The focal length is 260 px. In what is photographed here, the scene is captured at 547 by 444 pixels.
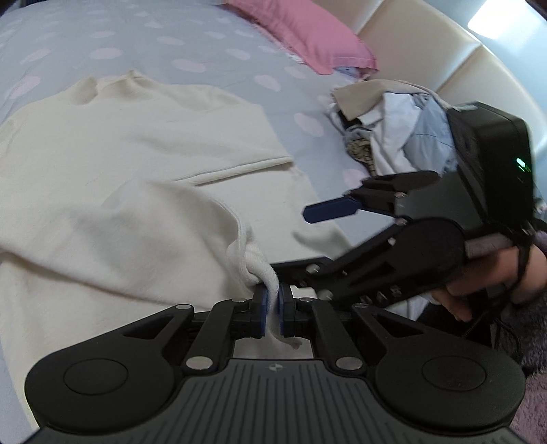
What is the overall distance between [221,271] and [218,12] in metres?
1.172

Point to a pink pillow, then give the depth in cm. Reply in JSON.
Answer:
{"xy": [301, 37], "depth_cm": 74.4}

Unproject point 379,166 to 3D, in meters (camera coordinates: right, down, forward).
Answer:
(0.193, -0.114, 0.433)

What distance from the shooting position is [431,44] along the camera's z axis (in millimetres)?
710

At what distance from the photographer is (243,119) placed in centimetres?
35.1

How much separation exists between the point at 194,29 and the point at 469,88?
1.019 metres

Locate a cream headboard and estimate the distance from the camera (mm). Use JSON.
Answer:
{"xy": [444, 57], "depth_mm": 698}

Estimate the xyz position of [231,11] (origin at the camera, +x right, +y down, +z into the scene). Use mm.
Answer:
(-206, -1040, 880)

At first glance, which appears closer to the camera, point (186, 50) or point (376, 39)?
point (186, 50)

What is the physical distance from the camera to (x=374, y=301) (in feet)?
0.405

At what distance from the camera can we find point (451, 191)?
14.6 cm

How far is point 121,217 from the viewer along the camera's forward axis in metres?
0.170

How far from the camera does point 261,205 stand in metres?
0.288

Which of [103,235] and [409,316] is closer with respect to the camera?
[103,235]

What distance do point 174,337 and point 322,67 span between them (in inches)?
36.92

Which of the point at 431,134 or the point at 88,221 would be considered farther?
the point at 431,134

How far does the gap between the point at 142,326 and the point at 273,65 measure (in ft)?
2.330

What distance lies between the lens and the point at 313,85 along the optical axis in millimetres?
628

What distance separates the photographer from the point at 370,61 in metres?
0.903
